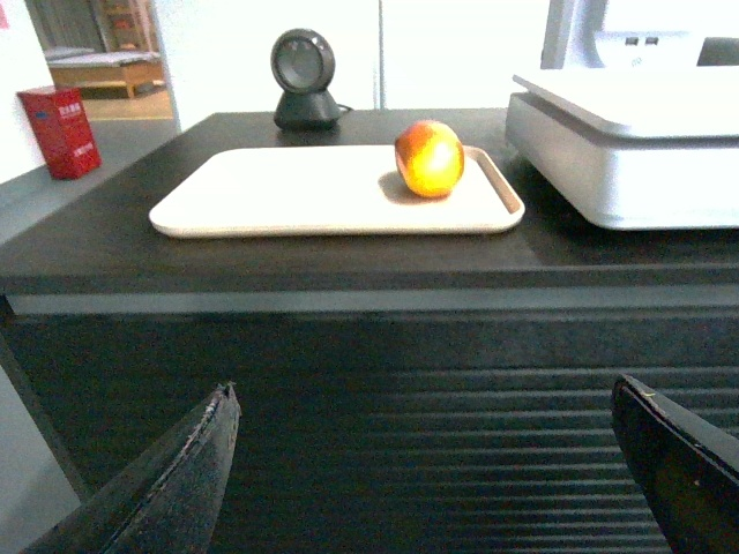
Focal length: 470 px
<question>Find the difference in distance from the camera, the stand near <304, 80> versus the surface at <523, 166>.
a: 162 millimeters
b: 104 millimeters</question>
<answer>a: 162 millimeters</answer>
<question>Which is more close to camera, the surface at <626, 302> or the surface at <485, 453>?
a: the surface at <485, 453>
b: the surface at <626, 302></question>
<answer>b: the surface at <626, 302></answer>
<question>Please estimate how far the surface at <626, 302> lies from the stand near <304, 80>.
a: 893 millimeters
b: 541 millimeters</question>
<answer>b: 541 millimeters</answer>
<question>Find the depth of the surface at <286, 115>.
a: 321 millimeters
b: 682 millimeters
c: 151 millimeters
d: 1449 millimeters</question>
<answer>b: 682 millimeters</answer>
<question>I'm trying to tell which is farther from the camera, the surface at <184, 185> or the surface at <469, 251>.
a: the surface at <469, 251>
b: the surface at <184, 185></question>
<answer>b: the surface at <184, 185></answer>
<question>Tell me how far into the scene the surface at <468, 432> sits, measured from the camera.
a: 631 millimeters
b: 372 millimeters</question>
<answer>b: 372 millimeters</answer>
